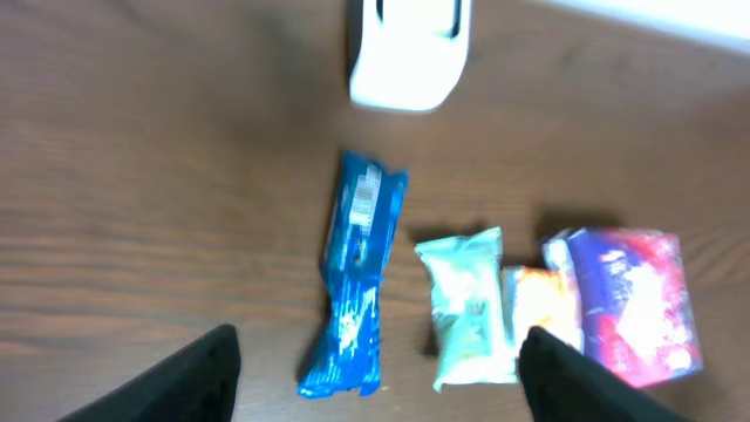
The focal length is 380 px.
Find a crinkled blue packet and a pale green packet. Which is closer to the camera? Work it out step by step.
Crinkled blue packet: at (345, 367), depth ≈ 24.8 cm
Pale green packet: at (459, 258), depth ≈ 28.9 cm
Compare the depths: 24.8 < 28.9
Closer to the camera: crinkled blue packet
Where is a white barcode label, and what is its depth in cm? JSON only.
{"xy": [368, 181], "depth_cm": 28.5}
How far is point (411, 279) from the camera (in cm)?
31.3
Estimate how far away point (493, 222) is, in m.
0.353
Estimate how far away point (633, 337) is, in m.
0.307
